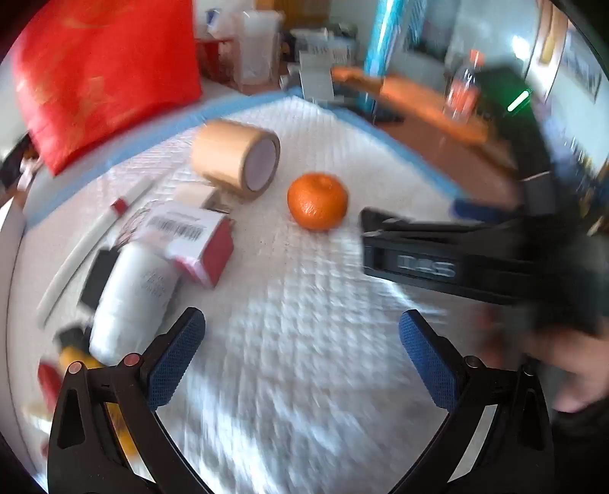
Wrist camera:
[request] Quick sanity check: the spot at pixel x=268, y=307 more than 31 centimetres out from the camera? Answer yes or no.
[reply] no
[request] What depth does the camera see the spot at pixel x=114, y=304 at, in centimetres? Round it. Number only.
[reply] 8
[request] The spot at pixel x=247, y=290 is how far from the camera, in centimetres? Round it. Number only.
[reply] 14
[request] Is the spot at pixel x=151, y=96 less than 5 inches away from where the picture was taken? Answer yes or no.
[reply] no
